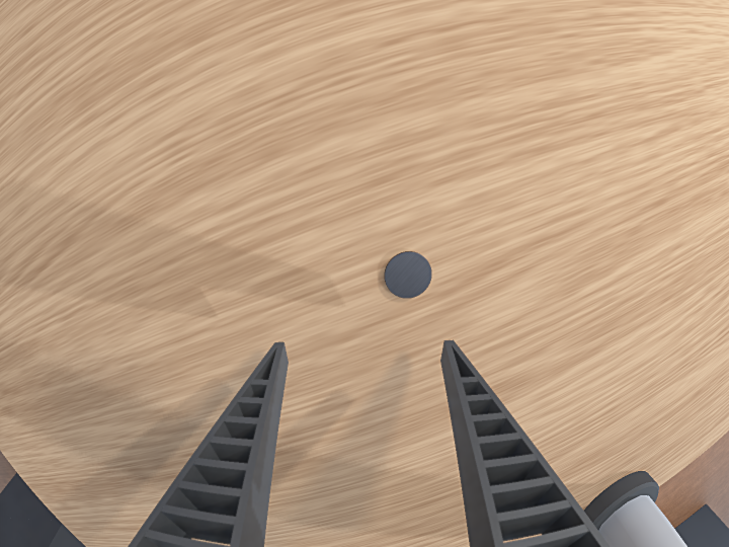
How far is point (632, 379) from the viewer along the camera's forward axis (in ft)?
0.70

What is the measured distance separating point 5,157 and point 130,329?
130mm

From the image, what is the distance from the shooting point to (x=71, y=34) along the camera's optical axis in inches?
5.01

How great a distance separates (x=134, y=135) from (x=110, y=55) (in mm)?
46

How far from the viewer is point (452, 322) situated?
0.616ft

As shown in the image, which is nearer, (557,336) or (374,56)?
(374,56)

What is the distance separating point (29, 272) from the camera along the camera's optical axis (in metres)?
0.16

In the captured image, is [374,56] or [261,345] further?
[261,345]

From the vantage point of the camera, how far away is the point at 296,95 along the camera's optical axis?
0.497 ft

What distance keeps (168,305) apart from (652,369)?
31.7 cm

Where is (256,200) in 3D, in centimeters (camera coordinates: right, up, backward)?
(-4.8, 3.3, -16.3)

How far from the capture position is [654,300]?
198 mm

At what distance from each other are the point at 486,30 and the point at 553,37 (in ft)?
0.13

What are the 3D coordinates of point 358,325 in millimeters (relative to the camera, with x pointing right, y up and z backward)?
(-3, -25, -184)

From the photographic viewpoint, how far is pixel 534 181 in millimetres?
171

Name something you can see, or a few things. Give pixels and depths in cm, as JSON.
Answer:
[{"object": "coin", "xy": [408, 275], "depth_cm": 17.6}]

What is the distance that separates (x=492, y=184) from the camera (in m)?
0.17
